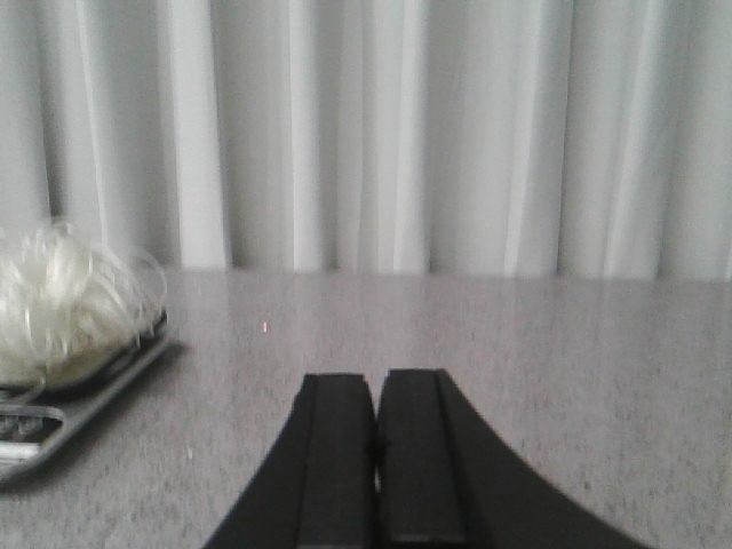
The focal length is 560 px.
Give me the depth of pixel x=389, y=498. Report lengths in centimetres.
About 7.5cm
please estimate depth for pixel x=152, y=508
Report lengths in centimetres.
About 28.6cm
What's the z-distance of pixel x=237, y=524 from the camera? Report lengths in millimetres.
About 67mm
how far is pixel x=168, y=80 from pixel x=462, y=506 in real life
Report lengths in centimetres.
About 73.6cm
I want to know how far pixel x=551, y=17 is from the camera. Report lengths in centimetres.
About 63.5cm
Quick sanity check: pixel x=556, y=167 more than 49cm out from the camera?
Yes
